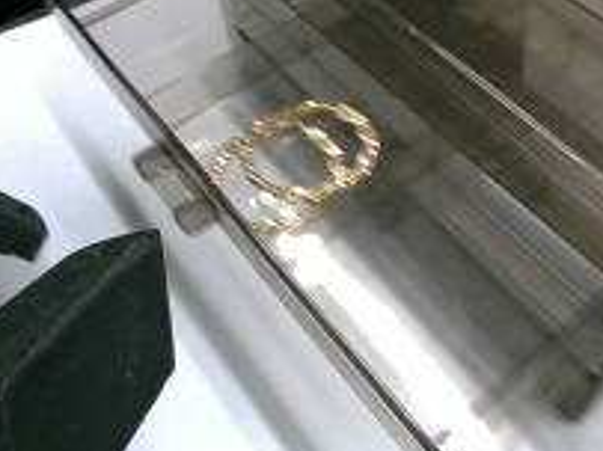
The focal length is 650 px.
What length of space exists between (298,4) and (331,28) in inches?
0.74

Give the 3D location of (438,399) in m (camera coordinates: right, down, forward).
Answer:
(0.050, 0.064, 0.234)

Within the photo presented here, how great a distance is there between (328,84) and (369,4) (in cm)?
4.3

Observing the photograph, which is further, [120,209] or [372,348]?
[120,209]

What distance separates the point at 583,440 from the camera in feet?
0.712

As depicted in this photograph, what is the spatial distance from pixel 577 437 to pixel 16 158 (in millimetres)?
278

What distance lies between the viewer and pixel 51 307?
76 millimetres

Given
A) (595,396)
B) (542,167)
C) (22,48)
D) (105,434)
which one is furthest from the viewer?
(22,48)

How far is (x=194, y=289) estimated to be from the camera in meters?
0.275

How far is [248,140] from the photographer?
21.9 cm

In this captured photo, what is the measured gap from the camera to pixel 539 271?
0.619ft

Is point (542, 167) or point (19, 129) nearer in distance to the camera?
point (542, 167)

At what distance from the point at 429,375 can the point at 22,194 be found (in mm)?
201

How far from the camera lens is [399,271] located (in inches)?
10.50

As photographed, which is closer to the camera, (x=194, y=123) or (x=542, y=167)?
(x=542, y=167)

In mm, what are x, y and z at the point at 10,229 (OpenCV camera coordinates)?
(-100, 1, 244)

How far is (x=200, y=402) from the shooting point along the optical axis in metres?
0.246

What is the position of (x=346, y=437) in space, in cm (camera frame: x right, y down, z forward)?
(1.6, 7.5, 23.0)

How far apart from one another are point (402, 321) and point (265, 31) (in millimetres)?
133

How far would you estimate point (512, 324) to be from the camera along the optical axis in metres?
0.220

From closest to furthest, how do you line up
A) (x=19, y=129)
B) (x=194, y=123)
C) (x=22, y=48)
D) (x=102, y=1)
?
(x=194, y=123) → (x=102, y=1) → (x=19, y=129) → (x=22, y=48)

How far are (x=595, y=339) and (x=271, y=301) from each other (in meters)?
0.135

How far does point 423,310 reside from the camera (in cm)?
25.5
